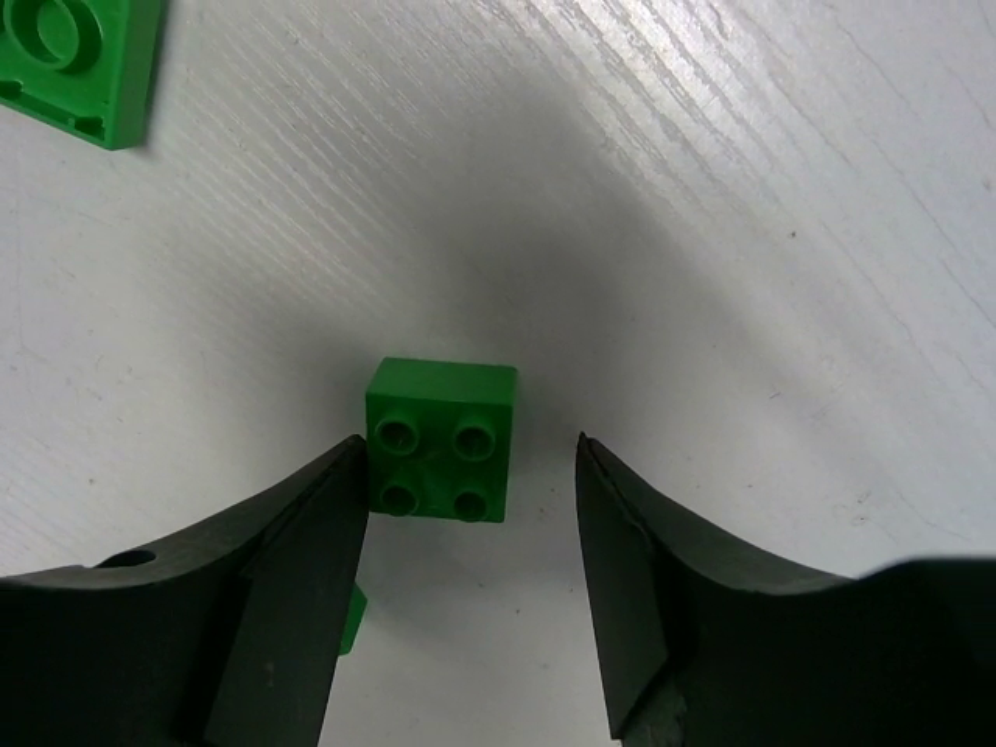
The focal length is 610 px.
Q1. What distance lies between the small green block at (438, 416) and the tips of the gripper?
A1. 2.2cm

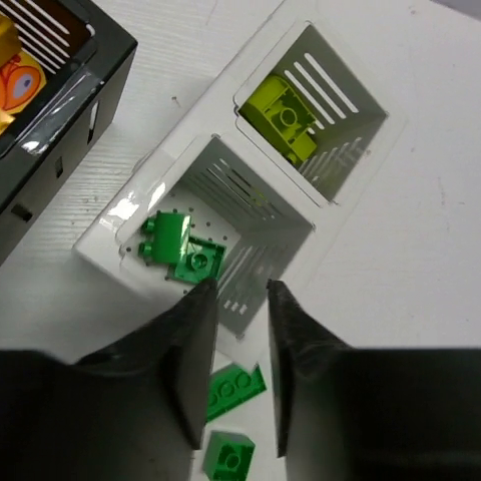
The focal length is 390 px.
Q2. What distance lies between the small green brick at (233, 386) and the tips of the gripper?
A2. 20.5cm

